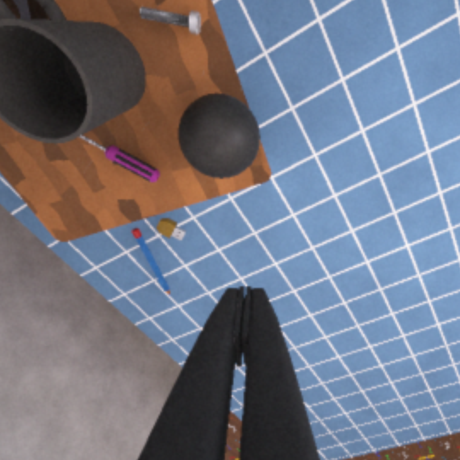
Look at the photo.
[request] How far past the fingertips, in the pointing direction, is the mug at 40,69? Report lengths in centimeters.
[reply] 18.9
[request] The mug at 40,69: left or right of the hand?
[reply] left
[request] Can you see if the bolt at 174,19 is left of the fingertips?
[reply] Yep.
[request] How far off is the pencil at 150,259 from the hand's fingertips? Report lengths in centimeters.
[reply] 29.0
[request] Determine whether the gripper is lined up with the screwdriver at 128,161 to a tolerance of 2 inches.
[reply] Nope.
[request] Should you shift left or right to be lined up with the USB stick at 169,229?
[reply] left
